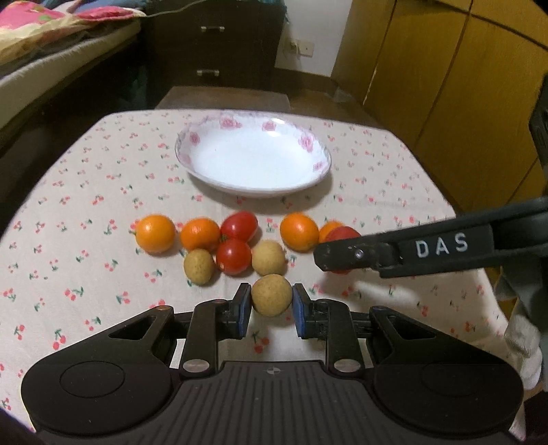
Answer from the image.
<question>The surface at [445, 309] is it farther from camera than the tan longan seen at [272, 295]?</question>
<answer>yep</answer>
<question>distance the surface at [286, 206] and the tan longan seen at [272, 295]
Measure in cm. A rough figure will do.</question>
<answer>15</answer>
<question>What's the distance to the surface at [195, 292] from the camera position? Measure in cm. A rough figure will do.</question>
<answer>19</answer>
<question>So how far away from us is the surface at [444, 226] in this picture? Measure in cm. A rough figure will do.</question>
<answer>8</answer>
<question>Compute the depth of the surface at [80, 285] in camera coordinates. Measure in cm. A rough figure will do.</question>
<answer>17</answer>
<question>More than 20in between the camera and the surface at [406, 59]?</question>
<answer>yep</answer>
